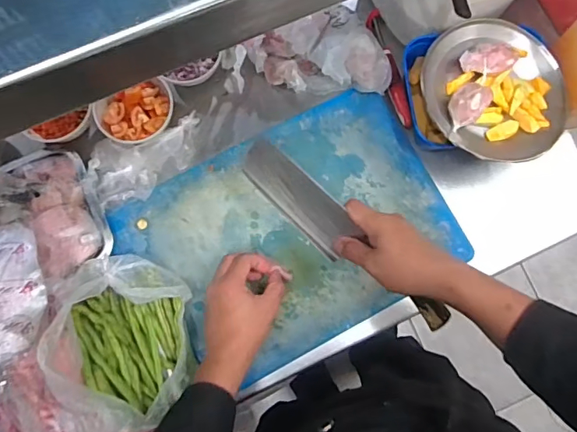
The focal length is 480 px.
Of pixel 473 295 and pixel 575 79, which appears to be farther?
pixel 575 79

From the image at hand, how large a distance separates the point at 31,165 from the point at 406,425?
567 millimetres

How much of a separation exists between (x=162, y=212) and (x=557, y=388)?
1.672ft

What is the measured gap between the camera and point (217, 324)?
1.874 feet

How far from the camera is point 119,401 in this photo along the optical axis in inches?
22.57

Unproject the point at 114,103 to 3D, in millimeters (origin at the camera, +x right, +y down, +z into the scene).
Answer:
(-247, -160, 679)

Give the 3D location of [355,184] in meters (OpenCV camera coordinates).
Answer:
(0.096, -0.046, 0.686)

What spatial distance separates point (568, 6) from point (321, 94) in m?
0.387

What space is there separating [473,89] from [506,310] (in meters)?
0.307

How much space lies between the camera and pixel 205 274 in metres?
0.670

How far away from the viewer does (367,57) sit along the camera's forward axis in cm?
66.0

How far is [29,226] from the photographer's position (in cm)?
61.3

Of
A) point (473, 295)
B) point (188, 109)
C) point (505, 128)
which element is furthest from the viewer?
point (188, 109)

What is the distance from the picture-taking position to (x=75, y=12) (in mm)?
252

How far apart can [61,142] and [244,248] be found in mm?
309

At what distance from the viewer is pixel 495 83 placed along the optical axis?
0.640 m

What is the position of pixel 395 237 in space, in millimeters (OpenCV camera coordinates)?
(109, 22, 489)

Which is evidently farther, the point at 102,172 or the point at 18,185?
the point at 102,172

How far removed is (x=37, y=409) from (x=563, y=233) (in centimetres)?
72.8

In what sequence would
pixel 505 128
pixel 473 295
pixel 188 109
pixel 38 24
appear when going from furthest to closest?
pixel 188 109
pixel 505 128
pixel 473 295
pixel 38 24

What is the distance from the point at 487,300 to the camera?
445mm

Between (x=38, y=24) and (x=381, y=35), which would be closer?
(x=38, y=24)

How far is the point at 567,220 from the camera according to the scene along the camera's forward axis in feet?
2.295
